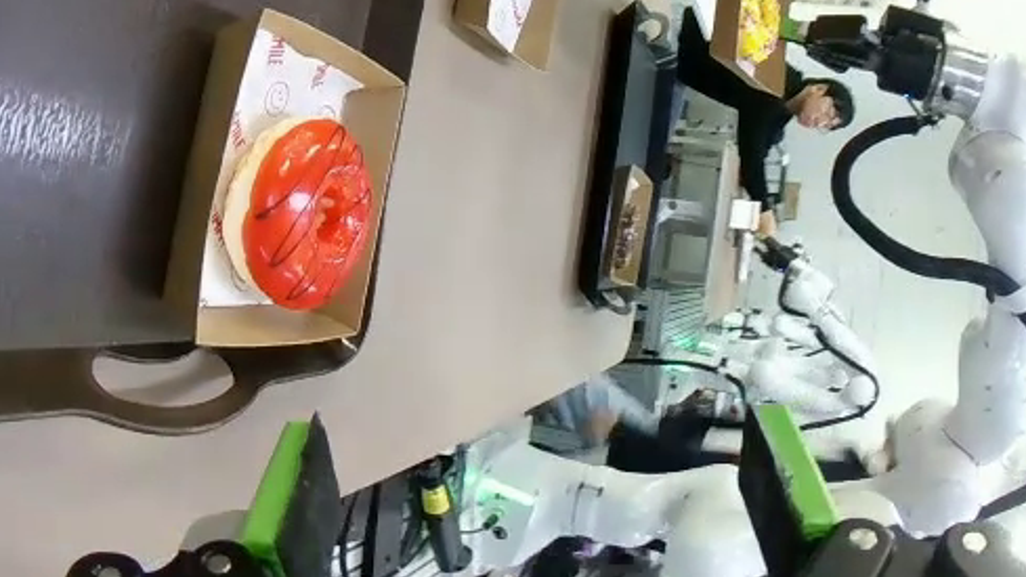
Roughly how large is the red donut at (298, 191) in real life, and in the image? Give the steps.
True size ≈ 9.1 cm
Edges: (296, 120), (296, 309)
Size in the image = 309 - 120 = 189 px
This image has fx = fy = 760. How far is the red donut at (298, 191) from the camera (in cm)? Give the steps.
Distance from the camera = focal length · true size / size in the image = 760 · 9.1 / 189 = 36.6 cm
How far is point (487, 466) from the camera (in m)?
1.045
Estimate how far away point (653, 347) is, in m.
2.430
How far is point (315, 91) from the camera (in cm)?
38.2
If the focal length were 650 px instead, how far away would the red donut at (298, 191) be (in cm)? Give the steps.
Distance from the camera = focal length · true size / size in the image = 650 · 9.1 / 189 = 31.3 cm
